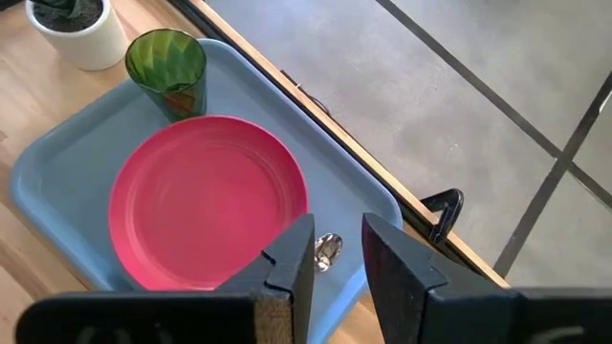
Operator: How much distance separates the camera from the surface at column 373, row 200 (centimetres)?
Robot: 48 cm
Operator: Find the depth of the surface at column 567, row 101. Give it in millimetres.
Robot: 1809 mm
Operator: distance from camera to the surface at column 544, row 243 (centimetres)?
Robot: 150 cm
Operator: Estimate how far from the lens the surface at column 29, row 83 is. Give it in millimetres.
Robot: 441 mm
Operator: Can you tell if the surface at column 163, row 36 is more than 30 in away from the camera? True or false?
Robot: false
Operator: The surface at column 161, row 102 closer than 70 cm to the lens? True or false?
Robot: true
